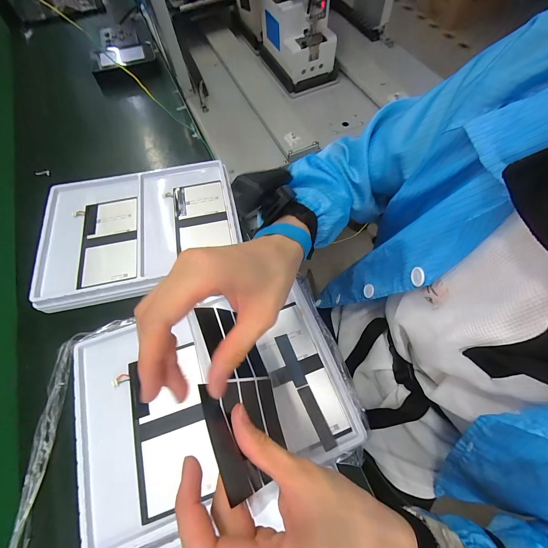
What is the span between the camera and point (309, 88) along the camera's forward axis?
2.335ft

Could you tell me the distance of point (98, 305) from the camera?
43.4cm

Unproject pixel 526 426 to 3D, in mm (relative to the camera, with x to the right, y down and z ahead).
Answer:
(179, 109, 190)

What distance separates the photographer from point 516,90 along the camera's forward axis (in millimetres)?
187

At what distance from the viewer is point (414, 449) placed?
0.42 m

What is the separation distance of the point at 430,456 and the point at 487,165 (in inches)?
16.97

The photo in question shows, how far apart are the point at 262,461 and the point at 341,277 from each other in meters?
0.36

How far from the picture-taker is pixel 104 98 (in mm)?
730

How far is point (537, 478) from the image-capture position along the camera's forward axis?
22.2 cm

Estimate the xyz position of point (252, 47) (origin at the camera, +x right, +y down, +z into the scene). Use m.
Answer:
(-0.067, -0.710, 0.839)

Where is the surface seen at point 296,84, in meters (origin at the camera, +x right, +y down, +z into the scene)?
(0.060, -0.500, 0.705)

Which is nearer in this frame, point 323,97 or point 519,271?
point 519,271

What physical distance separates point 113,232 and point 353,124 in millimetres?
590

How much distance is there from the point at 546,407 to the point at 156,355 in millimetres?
264

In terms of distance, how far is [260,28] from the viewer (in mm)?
805

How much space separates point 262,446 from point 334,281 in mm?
393

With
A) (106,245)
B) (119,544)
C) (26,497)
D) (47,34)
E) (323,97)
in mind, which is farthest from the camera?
(47,34)

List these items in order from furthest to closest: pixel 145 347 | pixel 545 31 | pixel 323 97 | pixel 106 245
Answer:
1. pixel 323 97
2. pixel 106 245
3. pixel 545 31
4. pixel 145 347

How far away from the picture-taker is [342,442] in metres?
0.31

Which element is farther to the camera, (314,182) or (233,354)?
(314,182)

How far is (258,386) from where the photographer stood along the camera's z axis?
230mm

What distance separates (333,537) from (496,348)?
0.575 feet

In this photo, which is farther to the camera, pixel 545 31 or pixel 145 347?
pixel 545 31
